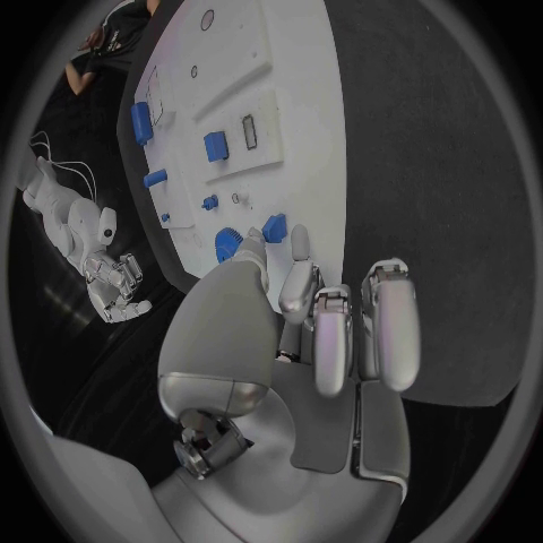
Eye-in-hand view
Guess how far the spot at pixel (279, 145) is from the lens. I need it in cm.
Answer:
11.0
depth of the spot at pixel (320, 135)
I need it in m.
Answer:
0.095
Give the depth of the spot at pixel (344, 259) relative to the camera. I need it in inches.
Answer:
5.4
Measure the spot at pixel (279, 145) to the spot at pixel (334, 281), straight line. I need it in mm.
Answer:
113
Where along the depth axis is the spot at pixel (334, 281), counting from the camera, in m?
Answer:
0.150
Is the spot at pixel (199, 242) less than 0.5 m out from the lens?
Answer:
yes
